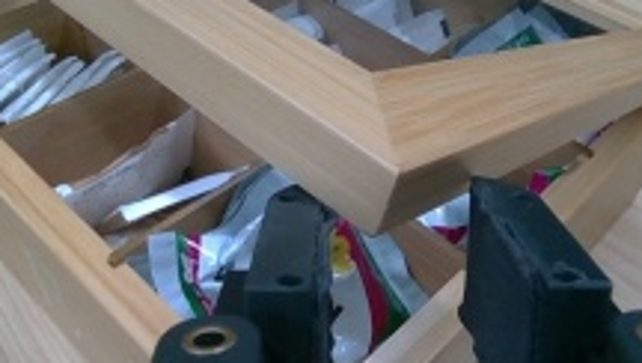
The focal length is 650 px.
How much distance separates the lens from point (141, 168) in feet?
0.797

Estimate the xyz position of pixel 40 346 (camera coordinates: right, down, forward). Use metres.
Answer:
(-0.103, 0.061, 0.241)

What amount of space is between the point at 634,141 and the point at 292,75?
16.7 centimetres

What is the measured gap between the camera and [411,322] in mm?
167

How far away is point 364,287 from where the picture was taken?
0.194 m

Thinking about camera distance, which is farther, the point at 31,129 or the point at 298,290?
the point at 31,129

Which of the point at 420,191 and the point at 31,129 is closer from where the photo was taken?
the point at 420,191

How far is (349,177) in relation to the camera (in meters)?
0.094

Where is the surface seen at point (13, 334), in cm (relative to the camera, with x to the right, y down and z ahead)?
(-11.4, 5.7, 24.5)

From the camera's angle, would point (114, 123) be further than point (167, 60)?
Yes

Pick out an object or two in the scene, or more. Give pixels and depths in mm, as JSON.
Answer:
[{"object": "sachets", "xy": [358, 275], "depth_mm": 192}]

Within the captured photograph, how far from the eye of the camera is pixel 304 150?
9.8cm

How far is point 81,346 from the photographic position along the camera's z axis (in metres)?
0.230

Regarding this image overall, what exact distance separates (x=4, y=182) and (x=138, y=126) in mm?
63

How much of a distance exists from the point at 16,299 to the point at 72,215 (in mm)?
90

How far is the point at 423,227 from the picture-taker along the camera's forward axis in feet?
0.627

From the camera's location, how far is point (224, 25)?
0.394ft
